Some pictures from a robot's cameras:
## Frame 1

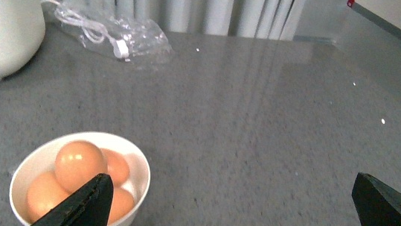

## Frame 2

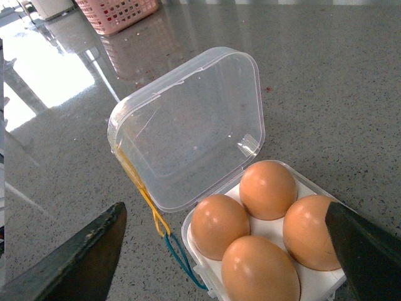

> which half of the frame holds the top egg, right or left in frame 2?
right
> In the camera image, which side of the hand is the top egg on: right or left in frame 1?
left
